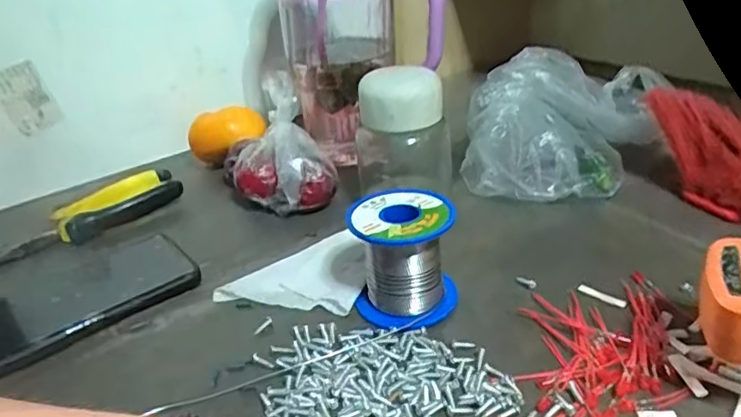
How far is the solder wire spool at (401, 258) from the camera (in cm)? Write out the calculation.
Opposite edges: (401, 187), (401, 327)
True span ≈ 8.7 cm
Apparent span = 327 - 187 = 140 px
Focal length ≈ 560 px
Depth = focal length · true span / apparent span = 560 · 8.7 / 140 = 34.8 cm
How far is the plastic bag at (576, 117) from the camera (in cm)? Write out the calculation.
Opposite edges: (466, 125), (656, 125)
True span ≈ 16.8 cm
Apparent span = 656 - 466 = 190 px
Depth = focal length · true span / apparent span = 560 · 16.8 / 190 = 49.5 cm
